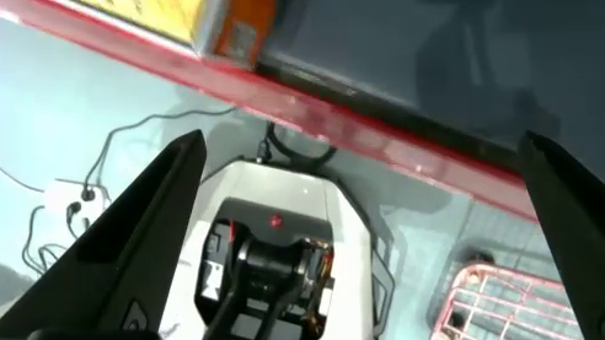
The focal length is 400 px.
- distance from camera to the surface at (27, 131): 128 centimeters.
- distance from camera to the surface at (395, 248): 111 centimeters.
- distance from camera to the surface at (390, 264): 113 centimeters.
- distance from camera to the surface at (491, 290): 102 centimeters.
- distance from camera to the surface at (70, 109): 122 centimeters.
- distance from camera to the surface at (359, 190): 109 centimeters.
